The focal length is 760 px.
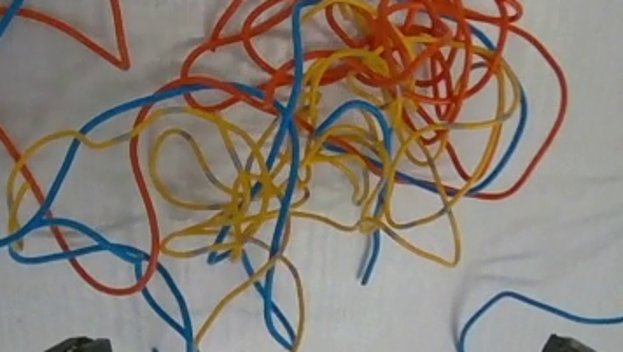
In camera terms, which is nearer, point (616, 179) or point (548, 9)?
point (548, 9)

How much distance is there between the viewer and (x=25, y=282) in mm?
211

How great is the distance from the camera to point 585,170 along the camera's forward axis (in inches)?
10.07

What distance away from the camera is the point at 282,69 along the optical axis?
0.702ft

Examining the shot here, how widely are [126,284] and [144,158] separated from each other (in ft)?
0.122

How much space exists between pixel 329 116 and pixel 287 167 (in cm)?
1.9

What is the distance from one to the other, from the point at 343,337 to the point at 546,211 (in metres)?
0.079

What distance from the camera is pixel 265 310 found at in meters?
0.236

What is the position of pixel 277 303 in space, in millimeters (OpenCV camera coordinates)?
(-11, 39, 236)

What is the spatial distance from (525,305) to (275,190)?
0.102m

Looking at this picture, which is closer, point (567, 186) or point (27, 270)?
point (27, 270)

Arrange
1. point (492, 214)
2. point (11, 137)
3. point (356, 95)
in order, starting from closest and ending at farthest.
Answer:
1. point (11, 137)
2. point (356, 95)
3. point (492, 214)

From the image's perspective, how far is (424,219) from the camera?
0.798 feet

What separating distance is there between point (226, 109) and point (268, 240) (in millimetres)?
41

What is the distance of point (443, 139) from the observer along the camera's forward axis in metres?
0.234

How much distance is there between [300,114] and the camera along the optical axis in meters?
0.218

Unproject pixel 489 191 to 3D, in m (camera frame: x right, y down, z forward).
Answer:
(0.056, 0.005, 0.247)

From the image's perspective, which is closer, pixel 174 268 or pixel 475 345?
pixel 174 268

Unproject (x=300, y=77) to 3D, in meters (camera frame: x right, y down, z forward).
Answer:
(-0.003, -0.026, 0.212)

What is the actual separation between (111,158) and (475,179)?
10.9 cm

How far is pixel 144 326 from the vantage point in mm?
225

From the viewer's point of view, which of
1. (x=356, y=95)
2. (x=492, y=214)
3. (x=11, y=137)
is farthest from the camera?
(x=492, y=214)

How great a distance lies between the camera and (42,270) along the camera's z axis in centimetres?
21.2
